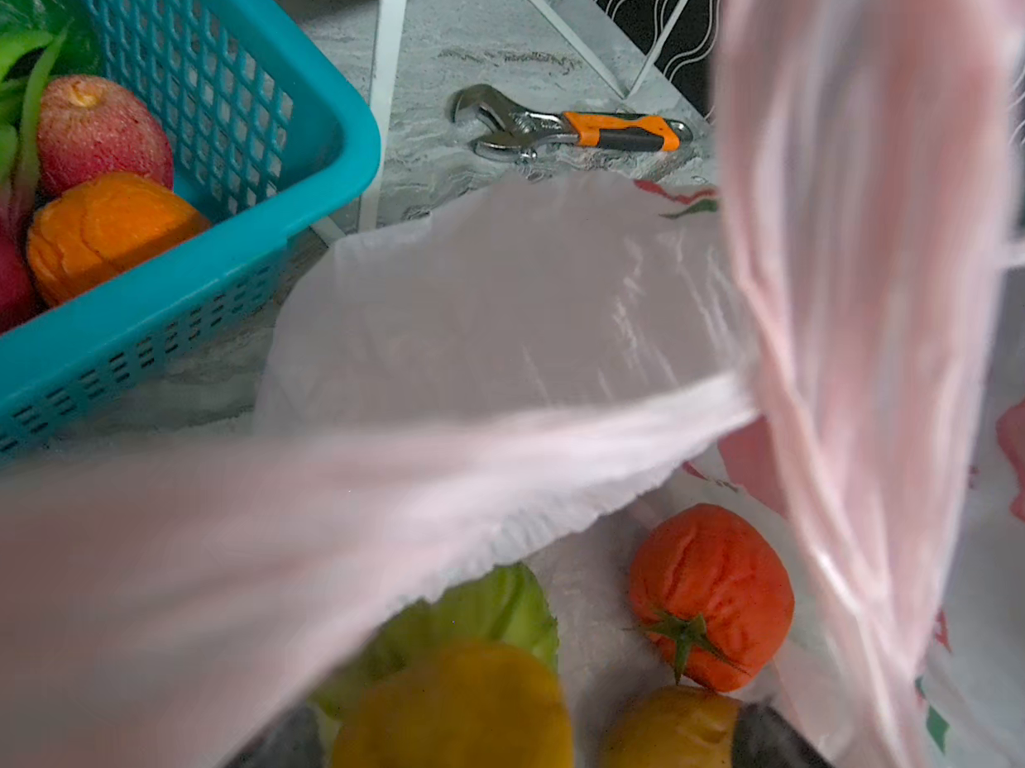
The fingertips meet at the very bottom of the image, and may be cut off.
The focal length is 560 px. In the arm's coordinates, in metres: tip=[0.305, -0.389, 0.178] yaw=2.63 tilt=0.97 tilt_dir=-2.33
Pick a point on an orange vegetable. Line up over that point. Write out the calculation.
Orange vegetable: pixel (712, 588)
Where the gripper would land: (389, 728)
Error right in the picture: about 0.127 m
Error up in the picture: about 0.052 m
Picture right, in the arm's axes = (cos(yaw), sin(yaw)) = (cos(2.63), sin(2.63)) = (-0.872, 0.490)
Picture up, in the arm's axes = (-sin(yaw), cos(yaw)) = (-0.490, -0.872)
Move = error right * picture right + error up * picture up = 0.127 * (-0.872, 0.490) + 0.052 * (-0.490, -0.872) = (-0.136, 0.017) m
Target = tip + move = (0.305, -0.389) + (-0.136, 0.017) = (0.169, -0.372) m
Length of the move = sqrt((-0.136)^2 + 0.017^2) = 0.137 m
Already lined up (within 0.02 m)? 0.137 >= 0.02, so no
